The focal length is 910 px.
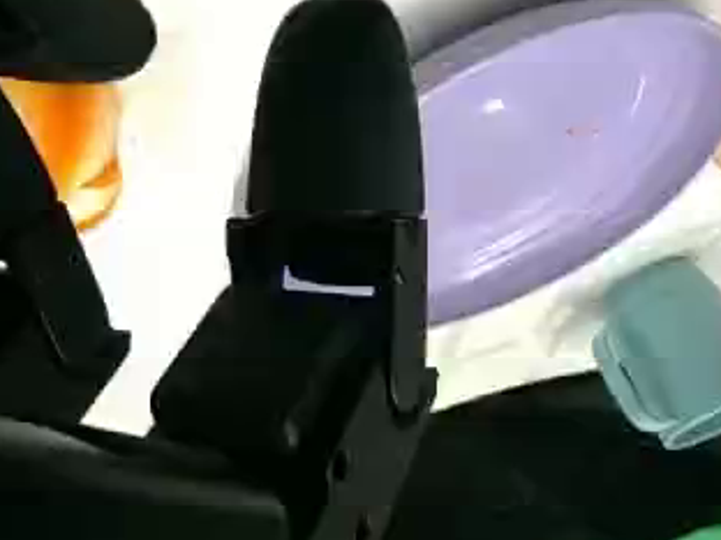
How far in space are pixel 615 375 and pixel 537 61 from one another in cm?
29.0

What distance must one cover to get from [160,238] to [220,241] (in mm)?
26

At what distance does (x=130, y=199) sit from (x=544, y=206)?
0.194 meters

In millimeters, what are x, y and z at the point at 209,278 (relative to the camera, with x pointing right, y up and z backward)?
(-62, -3, -369)

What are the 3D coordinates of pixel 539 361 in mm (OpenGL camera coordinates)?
(123, -64, -636)

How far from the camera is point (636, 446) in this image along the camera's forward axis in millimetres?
1091

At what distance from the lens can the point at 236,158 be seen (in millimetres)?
308

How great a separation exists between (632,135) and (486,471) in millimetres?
730

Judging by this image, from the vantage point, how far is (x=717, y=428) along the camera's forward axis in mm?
558

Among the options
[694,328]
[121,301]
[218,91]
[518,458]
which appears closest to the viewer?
[218,91]

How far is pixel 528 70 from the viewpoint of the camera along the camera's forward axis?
320 mm

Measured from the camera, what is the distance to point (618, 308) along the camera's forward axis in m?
0.554

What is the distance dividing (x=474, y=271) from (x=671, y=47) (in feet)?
0.469

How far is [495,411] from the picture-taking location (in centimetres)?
108.7

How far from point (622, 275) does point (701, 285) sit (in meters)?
0.046

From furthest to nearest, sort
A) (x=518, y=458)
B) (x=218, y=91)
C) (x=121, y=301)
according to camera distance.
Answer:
1. (x=518, y=458)
2. (x=121, y=301)
3. (x=218, y=91)

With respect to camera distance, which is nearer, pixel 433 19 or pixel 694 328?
pixel 433 19

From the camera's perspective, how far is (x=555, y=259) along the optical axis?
43.6 cm

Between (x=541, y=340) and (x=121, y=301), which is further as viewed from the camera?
(x=541, y=340)

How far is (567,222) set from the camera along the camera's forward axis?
1.394 feet

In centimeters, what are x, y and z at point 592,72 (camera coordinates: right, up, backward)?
(8.4, 7.2, -33.5)

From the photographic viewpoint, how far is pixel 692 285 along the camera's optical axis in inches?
21.53

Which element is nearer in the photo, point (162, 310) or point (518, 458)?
point (162, 310)
